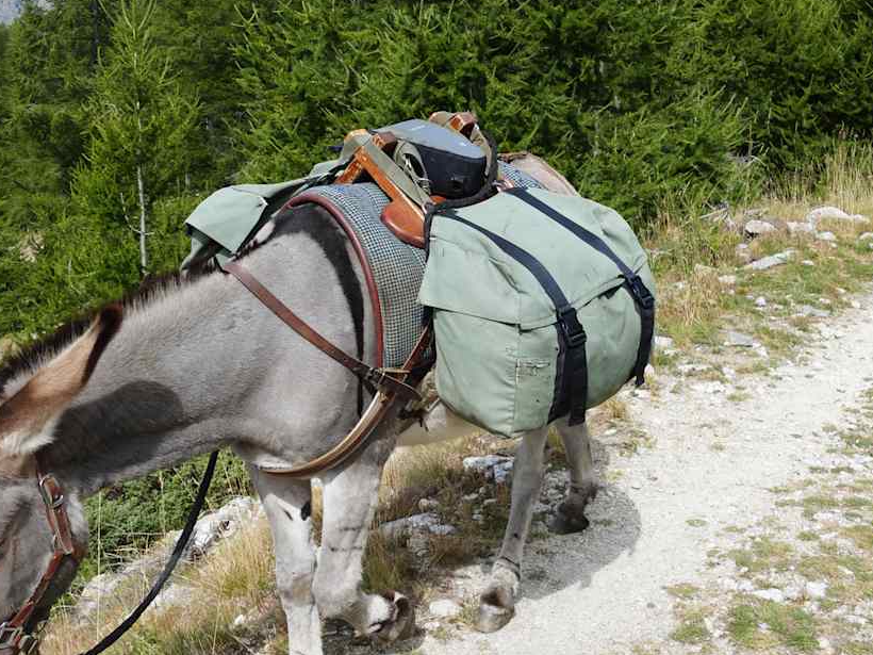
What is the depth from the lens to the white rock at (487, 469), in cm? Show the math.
Edge pixels: (462, 459), (510, 473)
Physical size across the view ≈ 31.1 cm
Size in the image = sqrt((510 - 462)^2 + (473 - 459)^2) = 50 px
Focal length ≈ 820 px
Depth = focal length * physical size / size in the image = 820 * 31.1 / 50 = 510.0 cm
